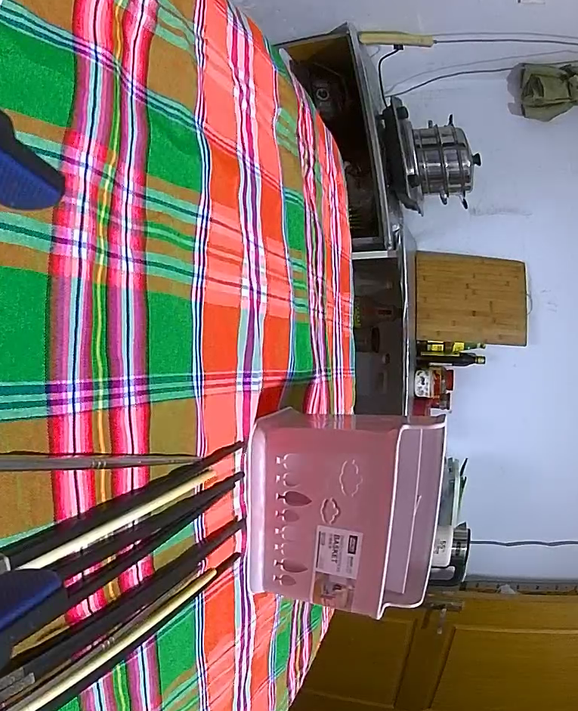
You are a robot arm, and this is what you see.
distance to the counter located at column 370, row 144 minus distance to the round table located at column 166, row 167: 99.6 centimeters
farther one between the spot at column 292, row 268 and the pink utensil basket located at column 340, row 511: the spot at column 292, row 268
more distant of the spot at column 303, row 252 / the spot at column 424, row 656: the spot at column 424, row 656
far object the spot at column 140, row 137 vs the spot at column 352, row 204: the spot at column 352, row 204
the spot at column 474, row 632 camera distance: 140.7 centimeters
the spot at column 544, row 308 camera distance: 157.8 centimeters
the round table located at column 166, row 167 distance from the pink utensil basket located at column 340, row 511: 24.9 centimeters
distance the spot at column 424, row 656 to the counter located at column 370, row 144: 177.7 centimeters
